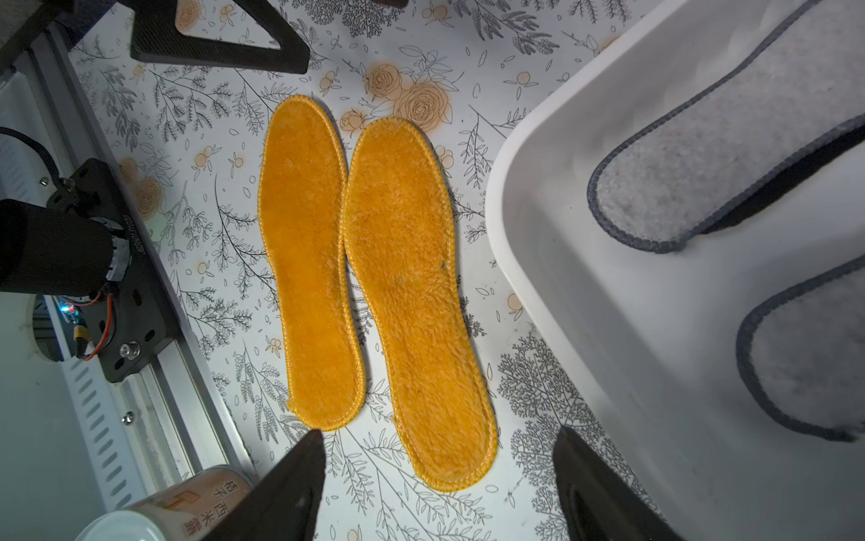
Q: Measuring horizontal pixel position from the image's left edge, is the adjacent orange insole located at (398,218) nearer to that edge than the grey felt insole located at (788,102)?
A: Yes.
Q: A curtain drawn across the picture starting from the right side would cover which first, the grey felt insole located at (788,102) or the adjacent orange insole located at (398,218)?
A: The grey felt insole.
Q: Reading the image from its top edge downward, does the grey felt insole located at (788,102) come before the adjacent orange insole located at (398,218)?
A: Yes.
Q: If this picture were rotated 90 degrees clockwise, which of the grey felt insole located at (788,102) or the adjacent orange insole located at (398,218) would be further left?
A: The adjacent orange insole.
